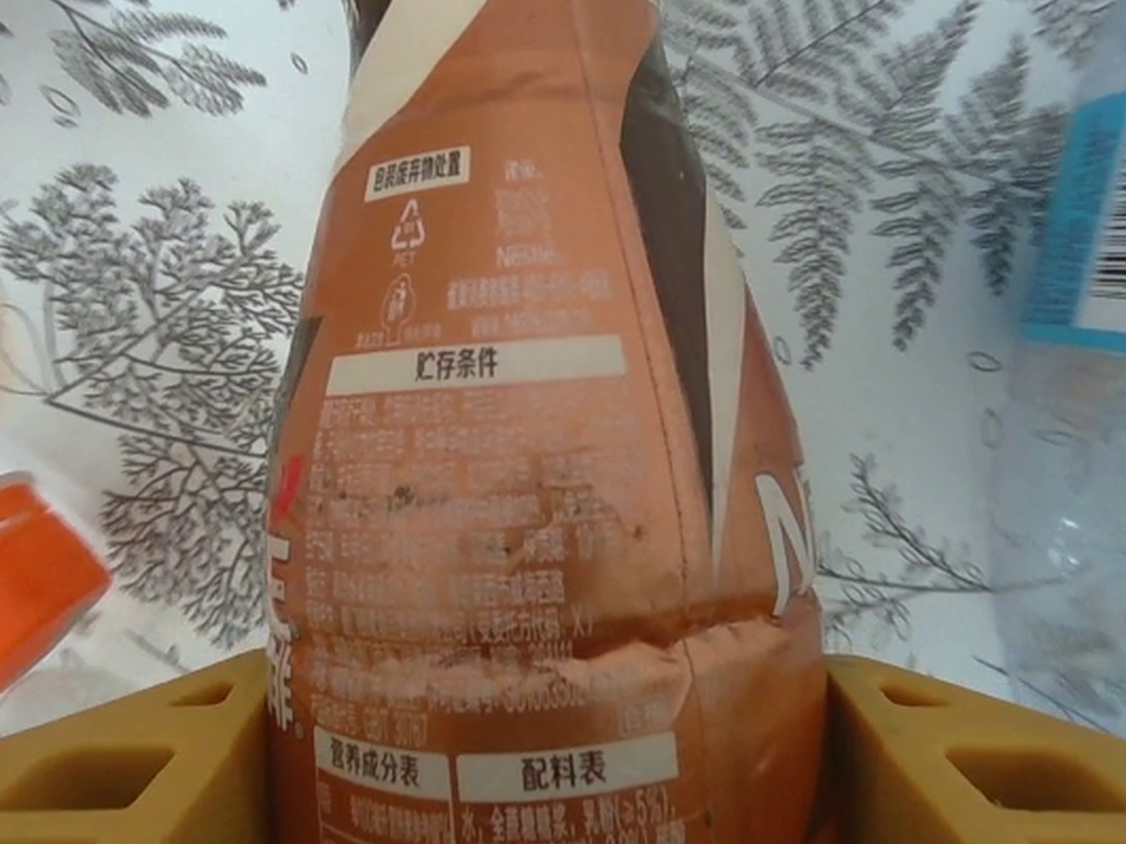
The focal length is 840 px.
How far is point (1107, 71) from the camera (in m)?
0.133
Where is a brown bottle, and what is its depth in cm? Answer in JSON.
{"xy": [514, 418], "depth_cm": 6.6}
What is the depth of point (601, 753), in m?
0.062
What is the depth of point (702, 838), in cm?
6.4
